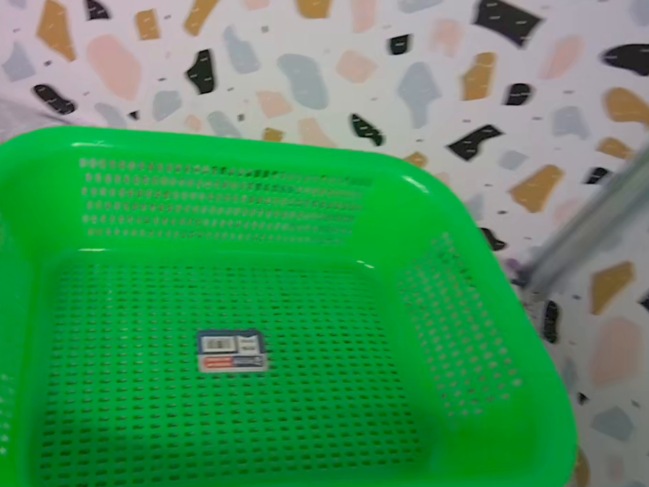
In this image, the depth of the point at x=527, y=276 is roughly 58.5 centimeters.
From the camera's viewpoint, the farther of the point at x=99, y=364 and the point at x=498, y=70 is the point at x=498, y=70.
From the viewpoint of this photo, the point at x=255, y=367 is 36.1 centimeters away.
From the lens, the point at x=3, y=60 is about 45.8 centimeters away.
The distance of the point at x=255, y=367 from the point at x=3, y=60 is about 40.7 centimeters.
